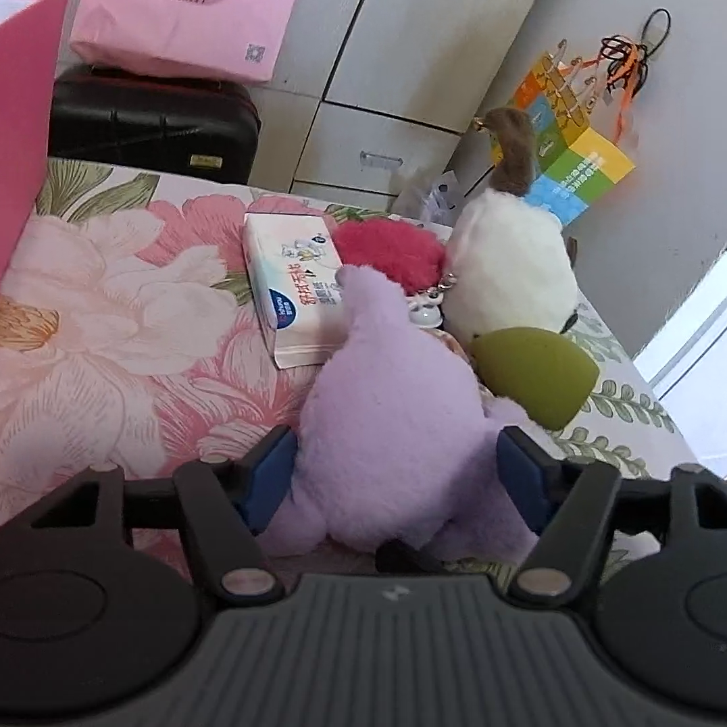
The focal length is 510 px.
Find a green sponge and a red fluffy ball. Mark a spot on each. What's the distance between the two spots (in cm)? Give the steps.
Green sponge: pixel (533, 375), depth ≈ 19.6 cm
Red fluffy ball: pixel (388, 250), depth ≈ 23.5 cm
Gap in the image plane ≈ 8.0 cm
Depth gap = 23.5 - 19.6 = 3.9 cm
Straight-line distance = sqrt(gap in the image plane^2 + depth gap^2) = sqrt(8.0^2 + 3.9^2) = 8.9 cm
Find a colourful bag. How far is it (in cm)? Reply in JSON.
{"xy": [577, 165], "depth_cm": 66.5}
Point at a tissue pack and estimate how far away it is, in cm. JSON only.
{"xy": [296, 287], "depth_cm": 21.3}
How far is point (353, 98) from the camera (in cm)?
92.3
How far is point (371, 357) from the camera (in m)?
0.149
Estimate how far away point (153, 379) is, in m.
0.172
